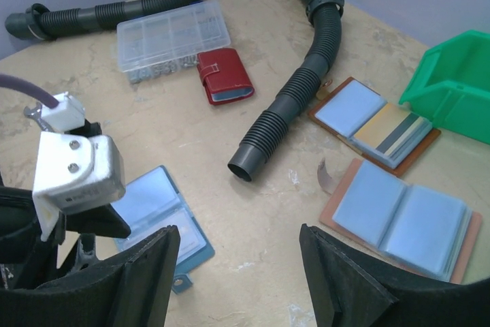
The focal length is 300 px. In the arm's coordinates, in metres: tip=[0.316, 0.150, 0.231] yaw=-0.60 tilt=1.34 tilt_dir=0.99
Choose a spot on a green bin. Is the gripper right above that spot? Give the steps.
Green bin: pixel (465, 91)
Spot straight below the gripper: (262, 311)
Offset right in the picture ≈ 0.260 m
Offset up in the picture ≈ 0.215 m
Picture right, in the arm's axes = (cos(yaw), sin(yaw)) = (cos(-0.60), sin(-0.60)) = (0.825, -0.565)
Picture up, in the arm's axes = (-sin(yaw), cos(yaw)) = (0.565, 0.825)
Move = offset right × picture right + offset up × picture up = 0.260 × (0.825, -0.565) + 0.215 × (0.565, 0.825) = (0.336, 0.030) m
Goal = tip + move = (0.316, 0.150) + (0.336, 0.030) = (0.652, 0.180) m
Distance to move = √(0.336² + 0.030²) = 0.337 m
Lined up (within 0.02 m)? 0.337 ≥ 0.02, so no
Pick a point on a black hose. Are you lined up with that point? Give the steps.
Black hose: pixel (267, 132)
Spot straight below the gripper: (262, 311)
Offset right in the picture ≈ 0.020 m
Offset up in the picture ≈ 0.213 m
Picture right, in the arm's axes = (cos(yaw), sin(yaw)) = (cos(-0.60), sin(-0.60)) = (0.825, -0.565)
Picture up, in the arm's axes = (-sin(yaw), cos(yaw)) = (0.565, 0.825)
Move = offset right × picture right + offset up × picture up = 0.020 × (0.825, -0.565) + 0.213 × (0.565, 0.825) = (0.137, 0.164) m
Goal = tip + move = (0.316, 0.150) + (0.137, 0.164) = (0.453, 0.314) m
Distance to move = √(0.137² + 0.164²) = 0.214 m
Lined up (within 0.02 m)? 0.214 ≥ 0.02, so no
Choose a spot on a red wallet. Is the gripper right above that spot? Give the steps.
Red wallet: pixel (226, 83)
Spot straight below the gripper: (262, 311)
Offset right in the picture ≈ -0.037 m
Offset up in the picture ≈ 0.323 m
Picture right, in the arm's axes = (cos(yaw), sin(yaw)) = (cos(-0.60), sin(-0.60)) = (0.825, -0.565)
Picture up, in the arm's axes = (-sin(yaw), cos(yaw)) = (0.565, 0.825)
Move = offset right × picture right + offset up × picture up = -0.037 × (0.825, -0.565) + 0.323 × (0.565, 0.825) = (0.152, 0.287) m
Goal = tip + move = (0.316, 0.150) + (0.152, 0.287) = (0.468, 0.437) m
Distance to move = √(0.152² + 0.287²) = 0.325 m
Lined up (within 0.02 m)? 0.325 ≥ 0.02, so no
